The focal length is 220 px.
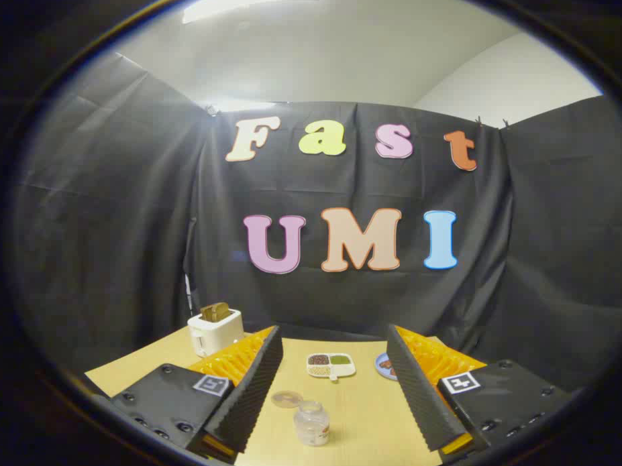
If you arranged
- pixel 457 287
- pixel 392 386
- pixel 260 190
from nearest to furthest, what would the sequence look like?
pixel 392 386, pixel 457 287, pixel 260 190

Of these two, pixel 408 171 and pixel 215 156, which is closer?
pixel 408 171

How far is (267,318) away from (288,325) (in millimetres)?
110

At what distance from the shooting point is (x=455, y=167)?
87.1cm

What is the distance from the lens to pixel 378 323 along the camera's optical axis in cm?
86.3

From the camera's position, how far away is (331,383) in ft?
1.55

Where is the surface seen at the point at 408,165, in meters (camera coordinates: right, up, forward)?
(0.445, 0.370, 0.919)

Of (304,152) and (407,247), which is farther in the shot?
(304,152)

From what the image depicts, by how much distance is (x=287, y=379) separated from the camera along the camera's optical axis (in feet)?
1.64

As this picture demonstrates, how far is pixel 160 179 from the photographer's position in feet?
2.87

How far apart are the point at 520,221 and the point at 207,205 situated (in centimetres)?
156.3

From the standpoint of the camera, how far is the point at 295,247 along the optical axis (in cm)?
96.1

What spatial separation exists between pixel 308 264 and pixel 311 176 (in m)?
0.46

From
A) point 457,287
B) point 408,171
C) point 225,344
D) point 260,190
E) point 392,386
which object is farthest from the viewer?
point 260,190

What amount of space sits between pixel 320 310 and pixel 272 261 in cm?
32.8

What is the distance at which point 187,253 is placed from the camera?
103.2 centimetres

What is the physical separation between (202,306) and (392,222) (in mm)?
1068

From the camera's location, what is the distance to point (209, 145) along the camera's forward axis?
43.00 inches

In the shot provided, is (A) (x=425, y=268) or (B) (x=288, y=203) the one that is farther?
(B) (x=288, y=203)

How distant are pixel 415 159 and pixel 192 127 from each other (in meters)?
1.23

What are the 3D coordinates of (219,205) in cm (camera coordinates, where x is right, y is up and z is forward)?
(-46.7, 16.2, 105.0)

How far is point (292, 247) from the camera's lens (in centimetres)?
96.4

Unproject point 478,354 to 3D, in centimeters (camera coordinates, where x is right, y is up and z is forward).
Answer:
(82.8, -71.0, 70.0)
